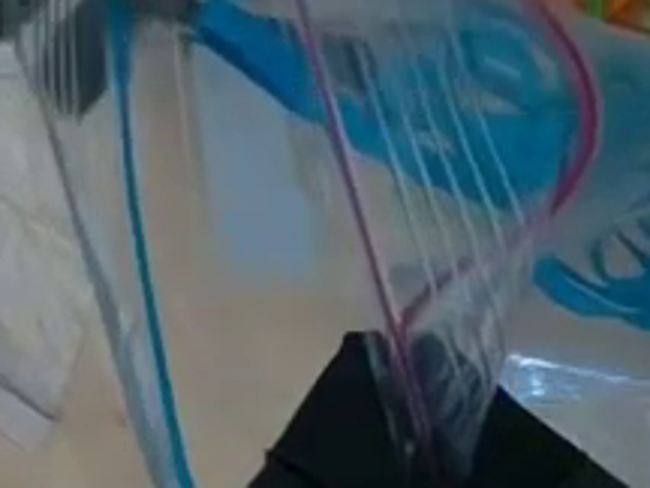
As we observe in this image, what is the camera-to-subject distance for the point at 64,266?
17.34 inches

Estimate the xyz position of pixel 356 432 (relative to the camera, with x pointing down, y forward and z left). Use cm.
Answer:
(1.5, 8.0, -0.3)

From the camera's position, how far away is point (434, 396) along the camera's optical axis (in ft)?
0.29

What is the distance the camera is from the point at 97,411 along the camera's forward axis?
0.43m

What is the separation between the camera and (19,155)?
454 mm

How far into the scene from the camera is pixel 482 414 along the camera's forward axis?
84 mm

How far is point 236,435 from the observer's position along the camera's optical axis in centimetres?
39.2

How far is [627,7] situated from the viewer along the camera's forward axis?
0.986 feet

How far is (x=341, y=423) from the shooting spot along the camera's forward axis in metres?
0.08

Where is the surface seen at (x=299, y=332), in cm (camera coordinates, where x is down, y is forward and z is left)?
(3.4, 37.3, 1.0)

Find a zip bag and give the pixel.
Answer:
[561,173]
